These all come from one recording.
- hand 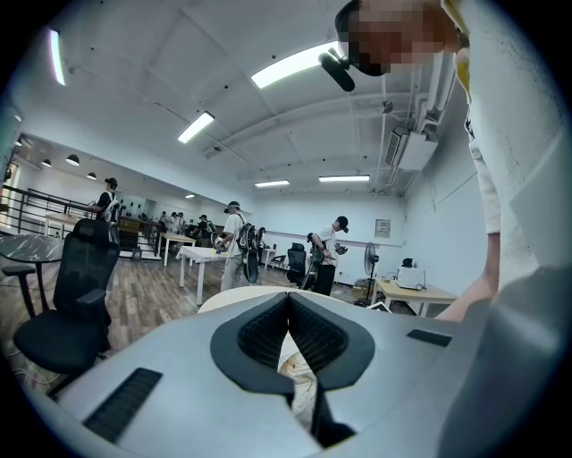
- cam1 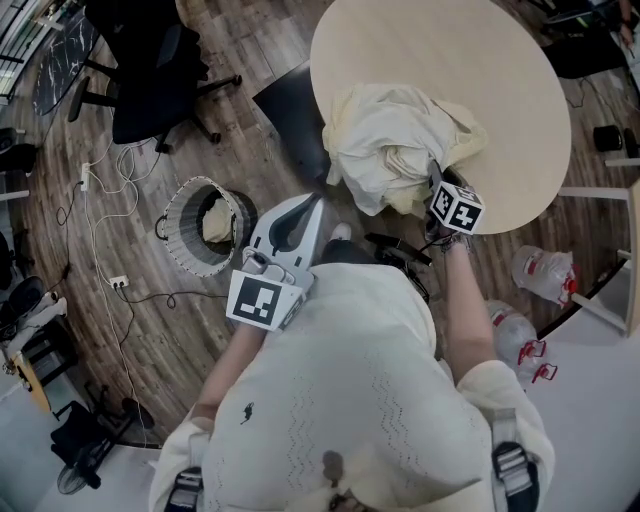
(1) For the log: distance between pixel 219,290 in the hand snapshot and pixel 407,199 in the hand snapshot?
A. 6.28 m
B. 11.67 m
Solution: A
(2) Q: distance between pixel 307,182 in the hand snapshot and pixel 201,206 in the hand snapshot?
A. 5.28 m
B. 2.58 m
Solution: A
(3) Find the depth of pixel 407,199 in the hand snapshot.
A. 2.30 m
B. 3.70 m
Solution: B
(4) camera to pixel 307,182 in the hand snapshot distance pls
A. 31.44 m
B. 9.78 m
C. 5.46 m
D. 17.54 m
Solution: C
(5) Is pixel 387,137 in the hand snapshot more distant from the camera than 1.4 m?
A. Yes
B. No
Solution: A
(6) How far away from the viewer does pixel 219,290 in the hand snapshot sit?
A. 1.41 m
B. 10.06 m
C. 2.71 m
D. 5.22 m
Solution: C
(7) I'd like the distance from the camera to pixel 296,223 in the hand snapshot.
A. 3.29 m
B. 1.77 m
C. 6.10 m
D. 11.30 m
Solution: C
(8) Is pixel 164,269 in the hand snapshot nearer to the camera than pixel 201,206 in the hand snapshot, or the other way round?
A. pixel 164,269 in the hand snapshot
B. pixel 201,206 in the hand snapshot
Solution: A
